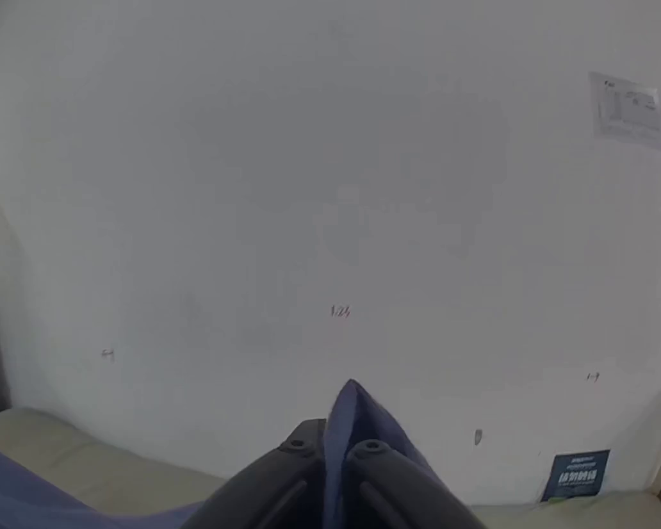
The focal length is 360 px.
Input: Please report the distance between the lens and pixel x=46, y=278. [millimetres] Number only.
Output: 900
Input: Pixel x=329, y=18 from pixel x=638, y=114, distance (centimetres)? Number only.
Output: 76.9
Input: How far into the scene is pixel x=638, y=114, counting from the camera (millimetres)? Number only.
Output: 612
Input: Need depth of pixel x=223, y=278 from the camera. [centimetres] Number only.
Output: 79.4
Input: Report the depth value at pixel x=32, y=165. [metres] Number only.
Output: 0.881
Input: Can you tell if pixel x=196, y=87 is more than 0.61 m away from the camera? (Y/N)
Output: Y
